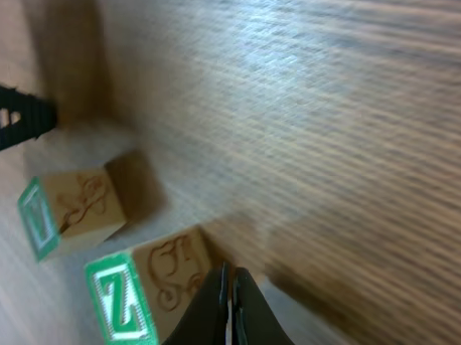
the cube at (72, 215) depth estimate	13.0 centimeters
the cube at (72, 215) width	4.0 centimeters
